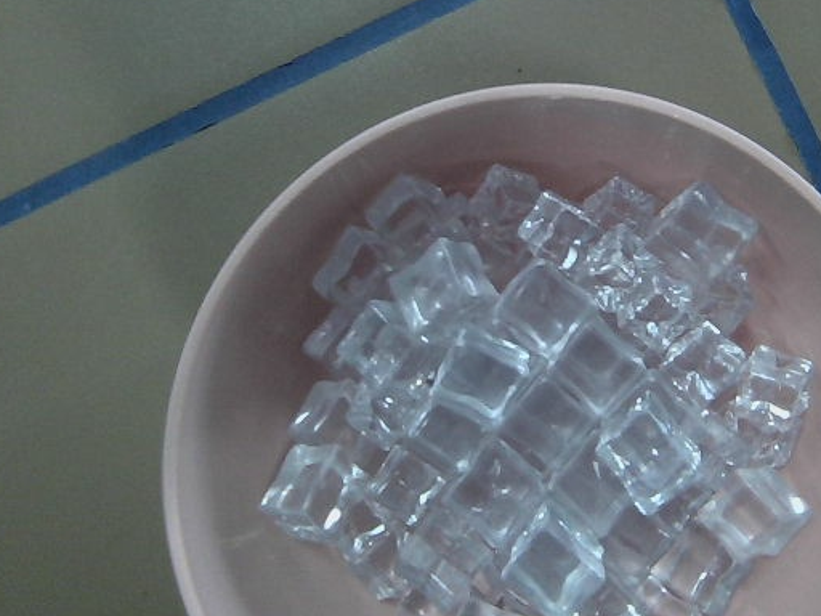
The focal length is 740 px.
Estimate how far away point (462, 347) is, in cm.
22.9
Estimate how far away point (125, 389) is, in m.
0.294
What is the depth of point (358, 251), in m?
0.235
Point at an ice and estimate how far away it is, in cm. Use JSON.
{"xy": [754, 514], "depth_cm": 23.7}
